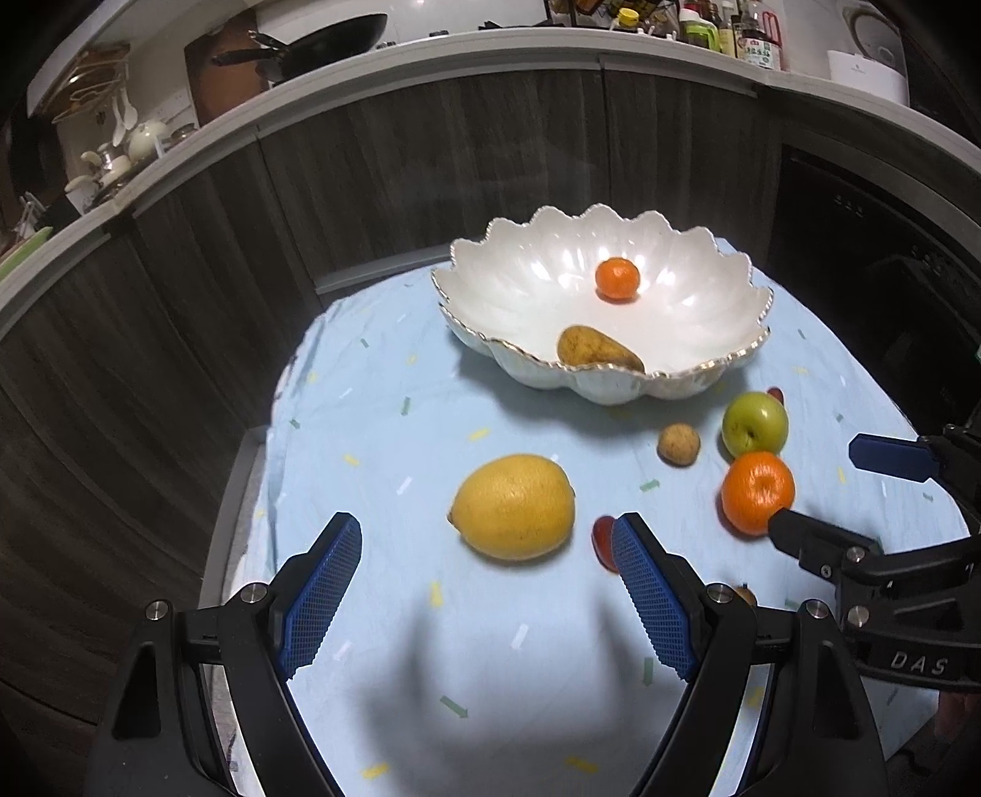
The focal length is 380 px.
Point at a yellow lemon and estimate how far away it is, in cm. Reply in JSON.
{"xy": [513, 507], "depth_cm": 16.7}
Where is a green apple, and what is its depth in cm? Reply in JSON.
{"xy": [754, 423], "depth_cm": 18.7}
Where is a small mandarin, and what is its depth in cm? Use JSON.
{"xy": [616, 279], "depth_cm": 31.8}
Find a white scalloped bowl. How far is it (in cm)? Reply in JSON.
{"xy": [704, 343], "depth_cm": 27.8}
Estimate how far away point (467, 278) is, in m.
0.33
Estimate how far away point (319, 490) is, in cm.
23.9
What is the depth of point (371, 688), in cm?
15.0
